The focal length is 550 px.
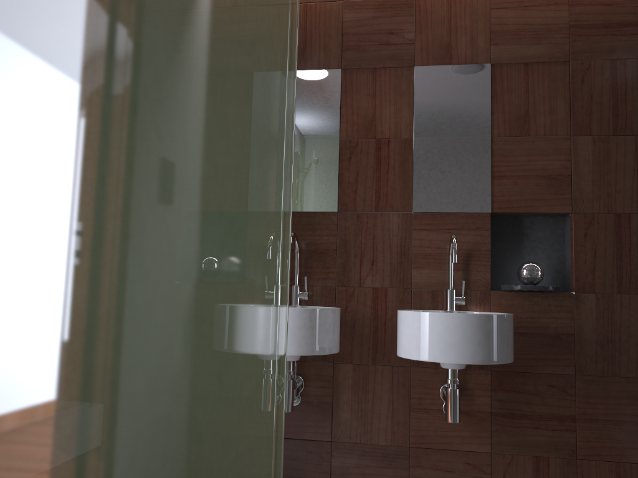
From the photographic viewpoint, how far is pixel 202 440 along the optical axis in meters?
0.50

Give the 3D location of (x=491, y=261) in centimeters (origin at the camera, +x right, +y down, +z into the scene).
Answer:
(73, 10, 236)

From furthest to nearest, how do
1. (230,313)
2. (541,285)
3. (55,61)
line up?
(541,285), (230,313), (55,61)

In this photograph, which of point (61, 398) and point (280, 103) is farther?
point (280, 103)

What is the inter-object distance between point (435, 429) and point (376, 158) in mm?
1140

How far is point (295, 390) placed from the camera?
230 centimetres

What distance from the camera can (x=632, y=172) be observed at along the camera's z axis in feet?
7.20

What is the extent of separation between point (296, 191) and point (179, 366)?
198 centimetres

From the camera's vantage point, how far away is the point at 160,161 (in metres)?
0.41

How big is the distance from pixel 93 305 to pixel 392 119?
2.17m

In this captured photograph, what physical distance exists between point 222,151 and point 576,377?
204 centimetres

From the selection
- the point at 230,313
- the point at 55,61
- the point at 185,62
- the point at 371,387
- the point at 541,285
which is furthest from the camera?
the point at 371,387

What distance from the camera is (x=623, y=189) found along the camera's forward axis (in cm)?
219

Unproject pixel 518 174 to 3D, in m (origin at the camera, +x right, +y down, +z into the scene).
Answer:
(0.82, -0.26, 2.27)

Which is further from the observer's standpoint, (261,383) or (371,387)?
(371,387)

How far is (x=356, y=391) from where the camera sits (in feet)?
7.45

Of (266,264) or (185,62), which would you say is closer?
(185,62)

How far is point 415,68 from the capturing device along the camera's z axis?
237 centimetres

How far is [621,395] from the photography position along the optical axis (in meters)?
2.11

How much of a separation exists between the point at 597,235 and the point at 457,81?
2.77 feet

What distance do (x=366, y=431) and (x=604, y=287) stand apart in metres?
1.10

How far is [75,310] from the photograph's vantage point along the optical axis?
30cm

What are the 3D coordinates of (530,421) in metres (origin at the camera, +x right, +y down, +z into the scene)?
(0.83, 0.71, 2.16)
